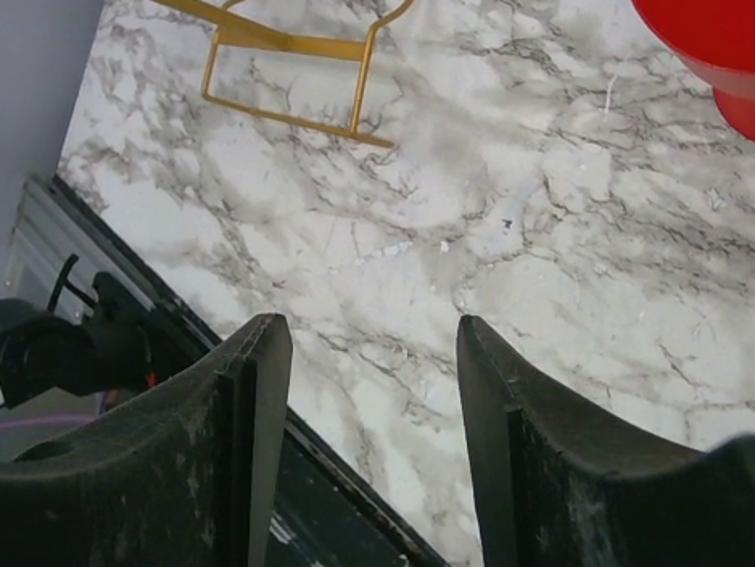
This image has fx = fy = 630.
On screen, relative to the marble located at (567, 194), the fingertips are lower.
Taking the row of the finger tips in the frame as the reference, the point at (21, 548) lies below it.
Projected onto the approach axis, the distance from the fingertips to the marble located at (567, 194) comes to 17.7 cm.
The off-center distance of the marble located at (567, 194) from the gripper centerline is 10.6 cm to the right.
